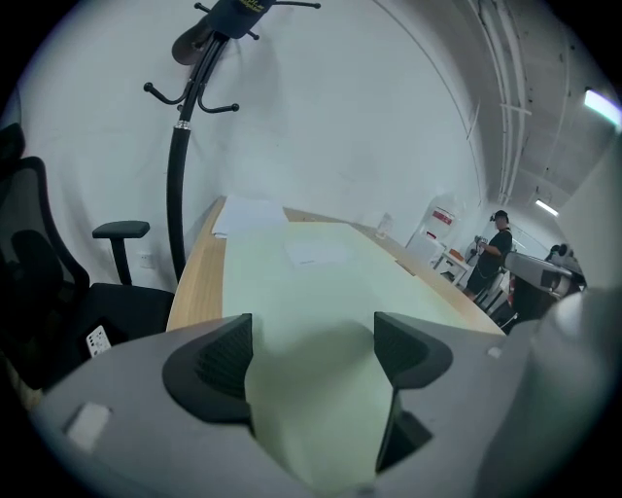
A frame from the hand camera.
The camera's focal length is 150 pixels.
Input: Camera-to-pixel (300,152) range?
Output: Its depth is about 0.558 meters.
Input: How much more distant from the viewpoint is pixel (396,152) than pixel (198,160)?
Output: Close to 0.310 meters.
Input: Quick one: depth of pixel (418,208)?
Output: It's about 1.124 meters away.
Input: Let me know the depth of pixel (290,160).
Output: I'd estimate 0.561 meters.
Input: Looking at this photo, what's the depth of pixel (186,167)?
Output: I'd say 0.408 meters.
